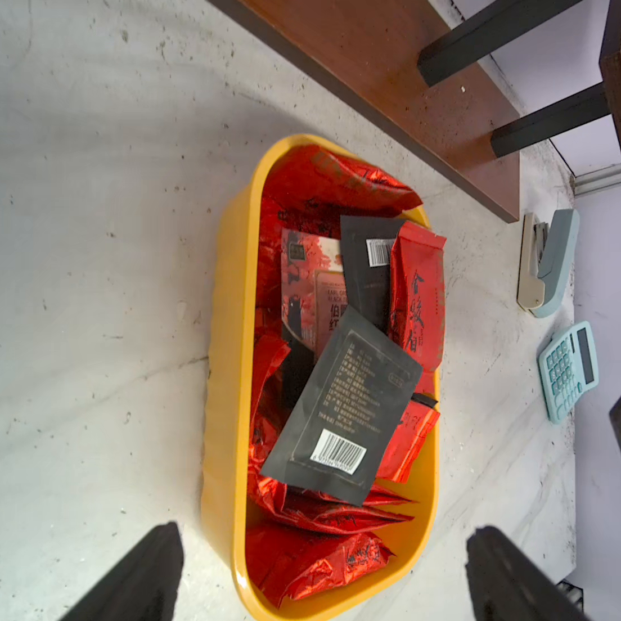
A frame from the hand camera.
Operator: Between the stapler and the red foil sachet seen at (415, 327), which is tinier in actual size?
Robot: The red foil sachet.
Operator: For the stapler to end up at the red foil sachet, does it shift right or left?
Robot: Left.
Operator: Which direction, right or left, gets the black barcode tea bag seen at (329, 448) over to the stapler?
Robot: Right.
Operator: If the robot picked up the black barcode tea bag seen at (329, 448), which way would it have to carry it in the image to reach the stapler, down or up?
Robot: Up.
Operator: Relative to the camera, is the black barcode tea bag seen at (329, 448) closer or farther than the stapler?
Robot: Closer.
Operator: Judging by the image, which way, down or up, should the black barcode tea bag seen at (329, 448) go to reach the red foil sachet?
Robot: Up.
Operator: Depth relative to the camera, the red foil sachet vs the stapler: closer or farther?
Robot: Closer.
